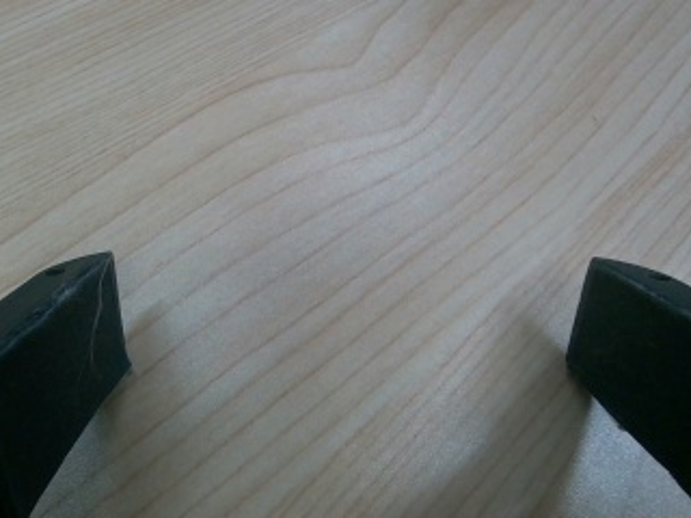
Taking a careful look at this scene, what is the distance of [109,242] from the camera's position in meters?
0.106

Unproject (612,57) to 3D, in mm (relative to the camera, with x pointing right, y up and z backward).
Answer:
(76, 58, -141)

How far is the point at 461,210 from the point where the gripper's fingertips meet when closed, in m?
0.035

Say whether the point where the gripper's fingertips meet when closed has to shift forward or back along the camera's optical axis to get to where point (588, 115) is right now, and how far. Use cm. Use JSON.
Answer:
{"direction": "forward", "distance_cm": 1.8}

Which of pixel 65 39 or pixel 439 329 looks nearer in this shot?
pixel 439 329

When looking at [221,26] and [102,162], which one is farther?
[221,26]

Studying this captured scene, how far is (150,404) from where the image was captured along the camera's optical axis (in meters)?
0.093

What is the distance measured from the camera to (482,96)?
0.132 metres

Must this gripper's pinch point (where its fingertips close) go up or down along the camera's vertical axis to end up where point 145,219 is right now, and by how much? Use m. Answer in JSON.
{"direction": "up", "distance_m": 0.017}

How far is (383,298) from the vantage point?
0.350 feet

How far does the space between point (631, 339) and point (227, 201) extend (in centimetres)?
8.6

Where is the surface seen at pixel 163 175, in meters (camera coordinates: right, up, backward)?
(-0.046, 0.021, -0.114)

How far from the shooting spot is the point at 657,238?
0.118 metres

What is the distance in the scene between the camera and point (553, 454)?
3.82 inches

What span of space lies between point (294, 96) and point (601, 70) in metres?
0.087

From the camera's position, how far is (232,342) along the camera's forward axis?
3.92 inches

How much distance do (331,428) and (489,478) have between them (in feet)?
0.105

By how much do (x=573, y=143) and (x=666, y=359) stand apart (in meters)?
0.073

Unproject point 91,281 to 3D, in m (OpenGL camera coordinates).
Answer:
(-0.041, -0.004, -0.072)

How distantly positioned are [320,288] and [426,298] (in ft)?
0.078

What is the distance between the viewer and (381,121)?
4.95 inches

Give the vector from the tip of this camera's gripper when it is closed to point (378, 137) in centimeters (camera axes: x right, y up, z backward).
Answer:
(0.9, 3.9, -1.0)

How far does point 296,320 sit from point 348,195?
34mm

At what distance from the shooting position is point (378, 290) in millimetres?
107
